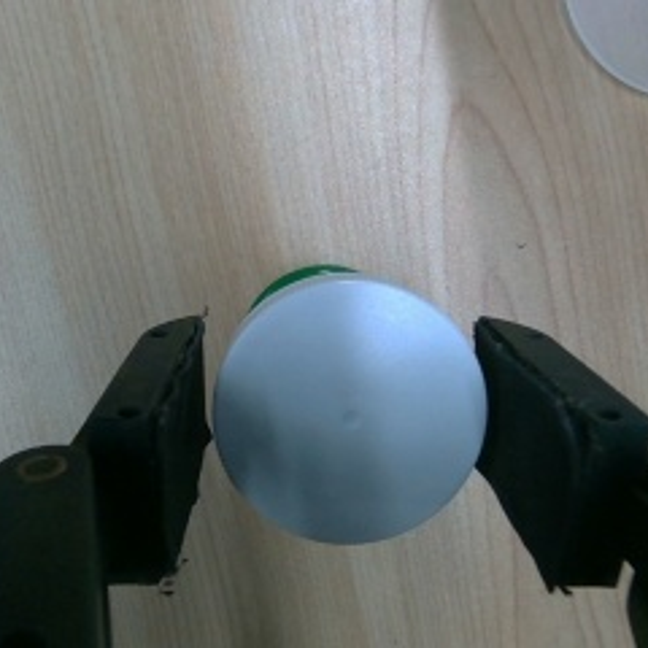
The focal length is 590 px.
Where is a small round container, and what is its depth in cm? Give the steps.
Pixel: (349, 398)
Endpoints: (231, 351), (470, 471)
Size in pixels = √((470 − 231)² + (471 − 351)²) = 267 px
Physical size ≈ 3.7 cm
Depth = focal length × physical size / size in pixels = 590 × 3.7 / 267 = 8.2 cm
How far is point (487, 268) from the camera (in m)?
0.135
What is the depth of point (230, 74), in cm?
12.9
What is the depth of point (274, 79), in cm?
12.9
